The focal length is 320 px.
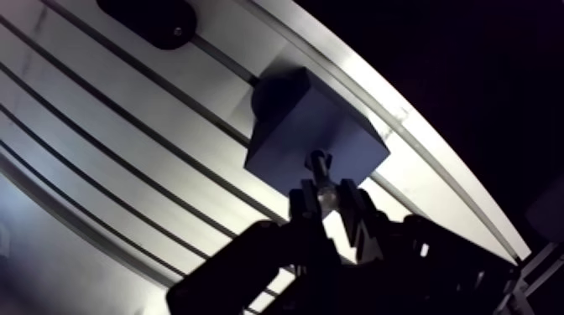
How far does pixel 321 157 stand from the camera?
0.208 m

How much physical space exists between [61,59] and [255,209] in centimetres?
25.4

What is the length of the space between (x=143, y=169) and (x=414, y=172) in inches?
10.71

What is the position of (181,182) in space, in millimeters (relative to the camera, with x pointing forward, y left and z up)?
(317, 89, -22)

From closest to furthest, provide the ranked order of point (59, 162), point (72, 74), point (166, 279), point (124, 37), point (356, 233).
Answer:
point (356, 233) < point (124, 37) < point (72, 74) < point (59, 162) < point (166, 279)

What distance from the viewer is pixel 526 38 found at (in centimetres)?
74.2

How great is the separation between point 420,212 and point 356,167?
0.155m

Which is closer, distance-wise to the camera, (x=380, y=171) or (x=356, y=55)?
(x=356, y=55)

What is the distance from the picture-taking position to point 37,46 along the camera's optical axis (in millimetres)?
257

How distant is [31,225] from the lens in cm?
35.2

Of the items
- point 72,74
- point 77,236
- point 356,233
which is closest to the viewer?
point 356,233

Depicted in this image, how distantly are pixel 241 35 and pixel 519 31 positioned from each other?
1000mm

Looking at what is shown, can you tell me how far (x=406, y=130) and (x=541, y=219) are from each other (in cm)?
136.7

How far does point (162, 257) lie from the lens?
369 mm

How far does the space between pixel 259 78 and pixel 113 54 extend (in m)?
0.138

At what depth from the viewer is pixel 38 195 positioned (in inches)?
13.13

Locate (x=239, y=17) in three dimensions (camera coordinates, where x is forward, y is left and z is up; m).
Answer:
(0.242, 0.024, 0.117)

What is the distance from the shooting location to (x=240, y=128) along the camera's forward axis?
28.7 centimetres

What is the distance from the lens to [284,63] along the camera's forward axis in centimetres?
25.9

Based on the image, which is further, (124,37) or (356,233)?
(124,37)

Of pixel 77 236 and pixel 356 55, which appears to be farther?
pixel 77 236

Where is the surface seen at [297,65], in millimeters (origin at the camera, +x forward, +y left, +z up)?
(259, -23, 79)

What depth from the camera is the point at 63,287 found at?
0.414 metres
